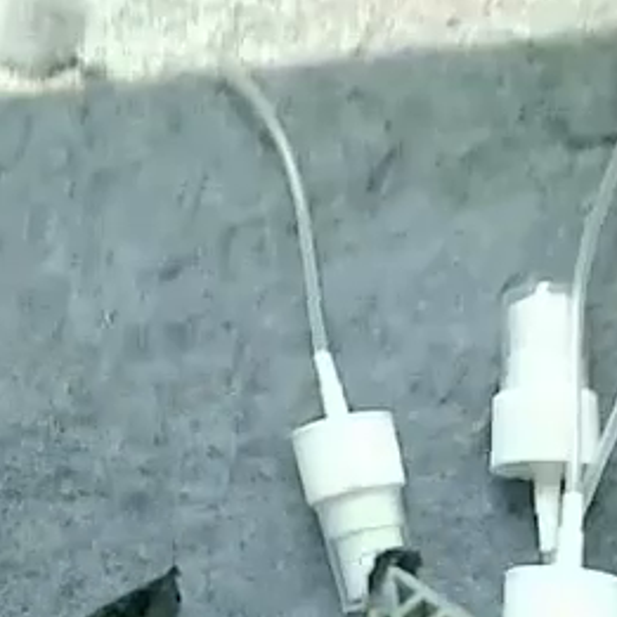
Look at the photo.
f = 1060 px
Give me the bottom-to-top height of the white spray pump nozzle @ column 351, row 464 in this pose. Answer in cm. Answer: 2.0 cm
